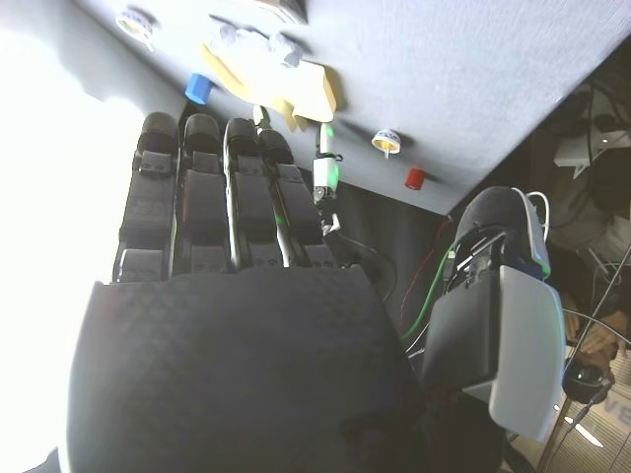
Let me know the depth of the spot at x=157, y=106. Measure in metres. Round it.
~0.64 metres

